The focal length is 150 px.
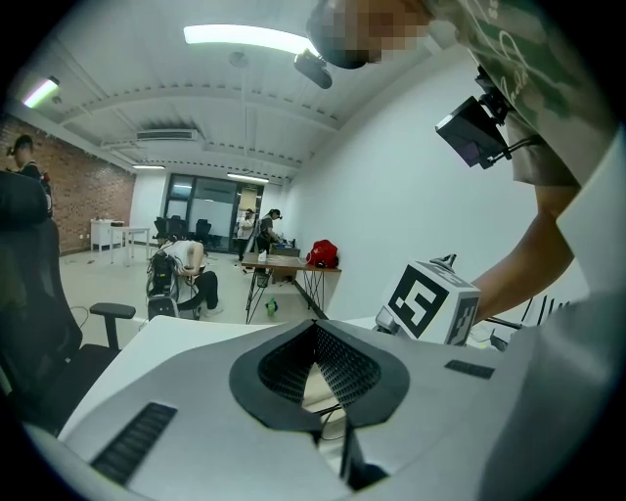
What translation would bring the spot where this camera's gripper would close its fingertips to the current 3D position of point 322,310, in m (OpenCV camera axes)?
(0.106, 0.735, 1.730)

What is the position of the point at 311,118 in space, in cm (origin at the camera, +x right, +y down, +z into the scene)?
(-2.8, -190.3, 172.7)

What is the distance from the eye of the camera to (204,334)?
30.4cm

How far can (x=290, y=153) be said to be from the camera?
3.098m

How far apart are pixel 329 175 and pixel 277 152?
191.3 centimetres

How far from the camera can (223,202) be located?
3.927m

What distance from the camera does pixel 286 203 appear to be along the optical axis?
14.672 feet

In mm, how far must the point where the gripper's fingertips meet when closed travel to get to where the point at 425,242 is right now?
969

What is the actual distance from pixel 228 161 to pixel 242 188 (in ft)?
2.818

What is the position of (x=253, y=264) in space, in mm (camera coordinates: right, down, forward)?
(-521, 127, 1236)

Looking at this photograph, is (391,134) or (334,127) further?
(334,127)

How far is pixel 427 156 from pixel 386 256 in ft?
2.585

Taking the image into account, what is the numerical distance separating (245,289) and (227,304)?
1.978ft

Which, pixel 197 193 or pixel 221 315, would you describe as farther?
pixel 197 193

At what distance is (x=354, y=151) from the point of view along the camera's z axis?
5.046ft

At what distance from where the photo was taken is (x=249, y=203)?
4.110 metres

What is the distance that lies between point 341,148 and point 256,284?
266.2 centimetres

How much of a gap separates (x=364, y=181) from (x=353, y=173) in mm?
249

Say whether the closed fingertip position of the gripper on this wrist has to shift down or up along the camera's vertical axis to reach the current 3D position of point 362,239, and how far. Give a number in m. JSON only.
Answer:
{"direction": "up", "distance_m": 0.155}

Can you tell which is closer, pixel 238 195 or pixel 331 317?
pixel 331 317

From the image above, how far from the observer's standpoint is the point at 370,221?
49.49 inches

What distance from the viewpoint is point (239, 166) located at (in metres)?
3.747

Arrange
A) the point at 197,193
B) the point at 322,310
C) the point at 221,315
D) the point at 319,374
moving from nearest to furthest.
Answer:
1. the point at 319,374
2. the point at 221,315
3. the point at 322,310
4. the point at 197,193

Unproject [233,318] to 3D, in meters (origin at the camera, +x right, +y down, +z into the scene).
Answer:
(-0.930, 0.794, 1.505)

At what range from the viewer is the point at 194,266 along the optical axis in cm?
115.6

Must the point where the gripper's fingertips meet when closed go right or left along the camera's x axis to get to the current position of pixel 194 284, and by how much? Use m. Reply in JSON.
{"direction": "left", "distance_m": 1.169}

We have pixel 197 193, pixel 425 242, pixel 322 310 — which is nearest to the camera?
pixel 425 242
